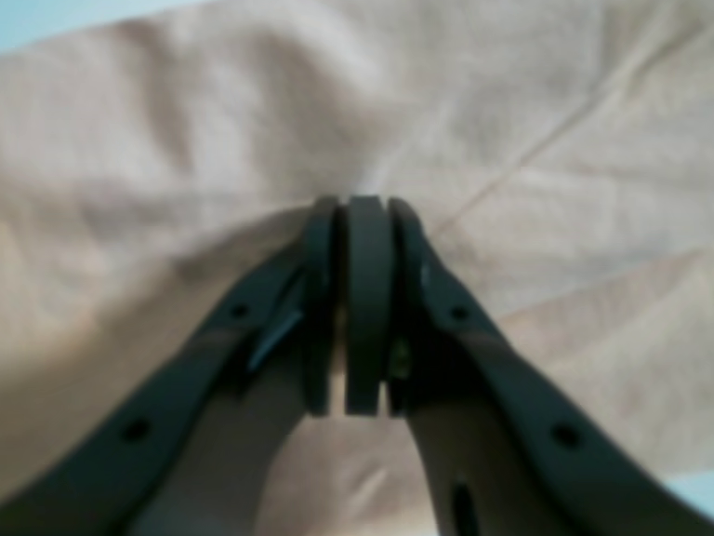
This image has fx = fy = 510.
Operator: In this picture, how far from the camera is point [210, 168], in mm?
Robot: 118 mm.
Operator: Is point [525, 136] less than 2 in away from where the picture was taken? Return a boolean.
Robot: False
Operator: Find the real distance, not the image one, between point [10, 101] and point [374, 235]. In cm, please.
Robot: 9.5 cm.
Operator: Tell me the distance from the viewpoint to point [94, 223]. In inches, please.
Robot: 4.7 in.
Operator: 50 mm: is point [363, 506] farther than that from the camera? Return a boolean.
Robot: True
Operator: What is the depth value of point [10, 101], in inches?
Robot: 4.7 in.
